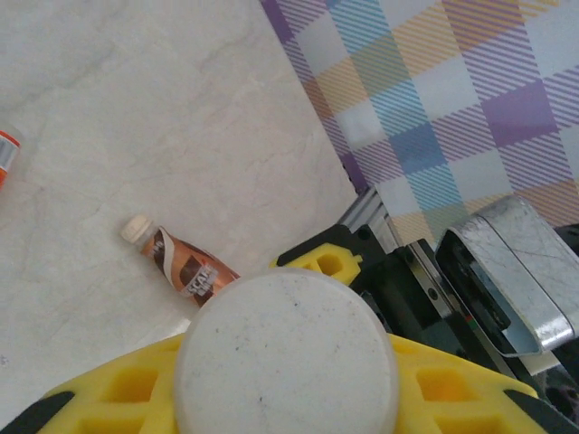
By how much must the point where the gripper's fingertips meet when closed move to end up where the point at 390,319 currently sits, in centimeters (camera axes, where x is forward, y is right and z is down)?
(9.6, 5.6, 1.9)

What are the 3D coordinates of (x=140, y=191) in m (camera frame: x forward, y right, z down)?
(0.419, -0.170, -0.032)

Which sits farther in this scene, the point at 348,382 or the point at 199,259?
the point at 199,259

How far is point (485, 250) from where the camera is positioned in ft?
0.35

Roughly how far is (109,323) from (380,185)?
23.59 inches

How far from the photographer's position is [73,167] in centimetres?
37.3

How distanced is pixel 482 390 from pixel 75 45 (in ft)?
1.59

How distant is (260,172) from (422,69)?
0.34 metres

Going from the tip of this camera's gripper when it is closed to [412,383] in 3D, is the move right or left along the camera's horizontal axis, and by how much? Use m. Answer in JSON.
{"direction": "right", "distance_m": 0.023}

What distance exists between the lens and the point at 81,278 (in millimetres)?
360

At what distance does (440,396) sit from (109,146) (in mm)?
422

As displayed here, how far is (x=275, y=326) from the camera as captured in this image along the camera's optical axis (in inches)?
2.48

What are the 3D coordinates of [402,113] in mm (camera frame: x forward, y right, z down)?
(674, 224, -200)

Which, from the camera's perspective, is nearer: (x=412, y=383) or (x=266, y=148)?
(x=412, y=383)

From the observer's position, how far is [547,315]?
0.304 ft

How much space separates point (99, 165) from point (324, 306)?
397mm

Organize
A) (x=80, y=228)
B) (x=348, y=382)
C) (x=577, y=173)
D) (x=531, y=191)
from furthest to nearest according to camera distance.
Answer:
(x=531, y=191) > (x=577, y=173) > (x=80, y=228) > (x=348, y=382)

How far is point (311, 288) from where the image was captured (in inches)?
2.64

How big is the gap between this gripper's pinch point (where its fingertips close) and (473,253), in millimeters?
64

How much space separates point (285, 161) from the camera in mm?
605

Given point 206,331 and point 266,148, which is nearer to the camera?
point 206,331

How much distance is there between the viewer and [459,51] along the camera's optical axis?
22.51 inches

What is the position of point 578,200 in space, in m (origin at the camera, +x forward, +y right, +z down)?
(0.591, 0.495, -0.030)

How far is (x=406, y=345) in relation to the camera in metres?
0.08

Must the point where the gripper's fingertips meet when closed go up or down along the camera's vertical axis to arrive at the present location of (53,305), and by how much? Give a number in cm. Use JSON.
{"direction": "down", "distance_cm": 4.9}

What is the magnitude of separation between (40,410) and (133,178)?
0.39 metres

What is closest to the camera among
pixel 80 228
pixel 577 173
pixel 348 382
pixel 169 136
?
pixel 348 382
